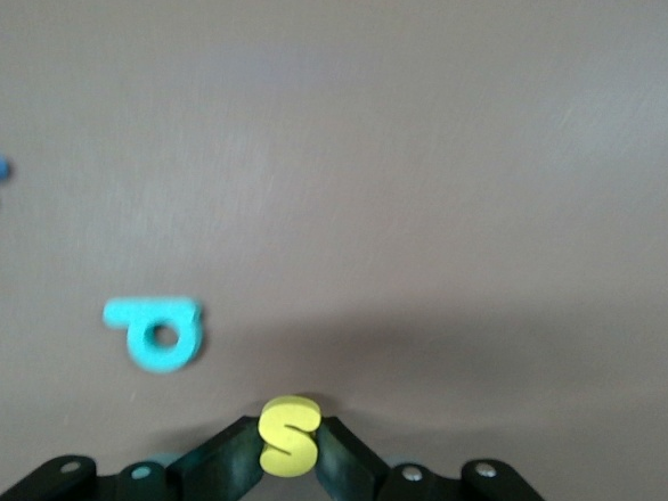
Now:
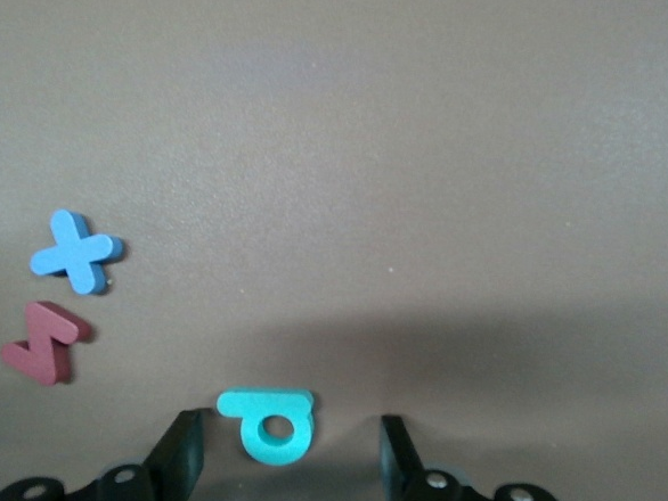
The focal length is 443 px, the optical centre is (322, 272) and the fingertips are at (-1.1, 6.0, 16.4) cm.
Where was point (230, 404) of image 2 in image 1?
[117, 312]
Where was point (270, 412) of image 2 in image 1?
[156, 318]
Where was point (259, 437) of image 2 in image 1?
[144, 344]
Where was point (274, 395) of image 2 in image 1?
[161, 302]
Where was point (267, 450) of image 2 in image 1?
[151, 356]
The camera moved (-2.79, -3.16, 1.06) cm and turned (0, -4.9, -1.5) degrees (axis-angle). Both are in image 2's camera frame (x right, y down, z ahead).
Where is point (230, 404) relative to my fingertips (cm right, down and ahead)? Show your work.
Match in image 1: (117, 312)
Lens distortion: small
Without the rotation = (117, 312) rotated by (0, 4.9, 1.5) degrees = (160, 306)
Parallax in y = 306 - 404 = -98 px
Pixels from centre = 306 - 272 = 34 px
Depth = (focal length × move down - pixels from centre × move ahead) / parallax = (443 × (-3.16) - 34 × 1.06) / (-98) = (-1399.88 - 36.04) / (-98) = -1435.92 / (-98) = 14.7 cm
Right of the camera = (x - centre x) × depth / focal length = (230 - 322) × 14.7 / 443 = -3.1 cm
Down from the camera = (y - centre y) × depth / focal length = (404 - 272) × 14.7 / 443 = 4.4 cm
From the fingertips = (right, down, depth) - fingertips = (-3.1, 4.4, 14.7) - (-1.1, 6.0, 16.4) = (-2.0, -1.6, -1.7) cm
Between the fingers? maybe
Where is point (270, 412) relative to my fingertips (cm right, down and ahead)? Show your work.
Match in image 1: (156, 318)
Lens distortion: small
Without the rotation = (156, 318) rotated by (0, 4.9, 1.5) degrees = (197, 313)
Parallax in y = 313 - 412 = -99 px
Pixels from centre = 313 - 272 = 41 px
Depth = (focal length × move down - pixels from centre × move ahead) / parallax = (443 × (-3.16) - 41 × 1.06) / (-99) = (-1399.88 - 43.46) / (-99) = -1443.34 / (-99) = 14.6 cm
Right of the camera = (x - centre x) × depth / focal length = (270 - 322) × 14.6 / 443 = -1.7 cm
Down from the camera = (y - centre y) × depth / focal length = (412 - 272) × 14.6 / 443 = 4.6 cm
From the fingertips = (right, down, depth) - fingertips = (-1.7, 4.6, 14.6) - (-1.1, 6.0, 16.4) = (-0.6, -1.4, -1.8) cm
Between the fingers? maybe
